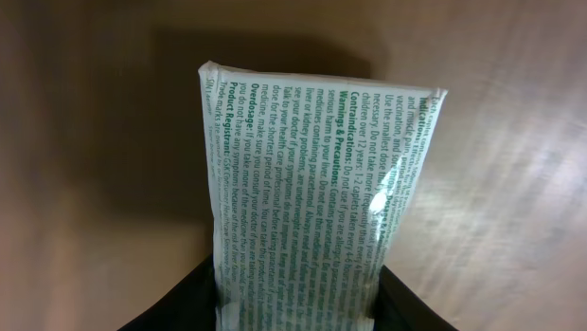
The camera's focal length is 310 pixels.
<question>The spot at <208, 73> is it farther from camera than the spot at <159, 230>? Write 1 for yes and 0 for no.</question>
<answer>0</answer>
<question>How far would I have to move to get from the medicine packet at pixel <313, 175> to the spot at <208, 73> in a straight line? Roughly is fine.</question>
<answer>29 mm</answer>
<question>Range to the medicine packet at pixel <313, 175>? Roughly is fine.</question>
<answer>64 mm</answer>
<question>Which one is closer up, the spot at <62, 170> or the spot at <379, 307>?</question>
<answer>the spot at <379, 307></answer>
<question>Tell me how far into the scene the spot at <412, 282> sits, measured from the camera. Roughly is fine.</question>
<answer>110 mm</answer>
